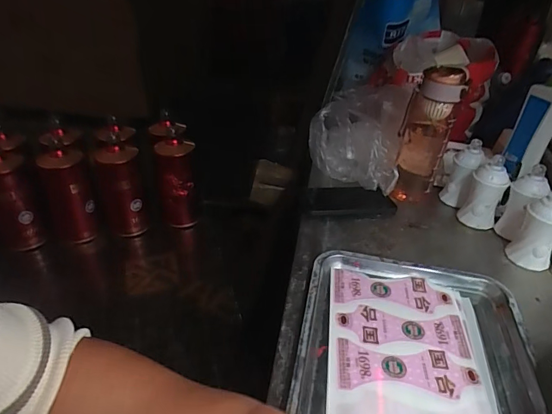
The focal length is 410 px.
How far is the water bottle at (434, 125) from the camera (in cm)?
69.3
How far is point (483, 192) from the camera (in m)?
0.637
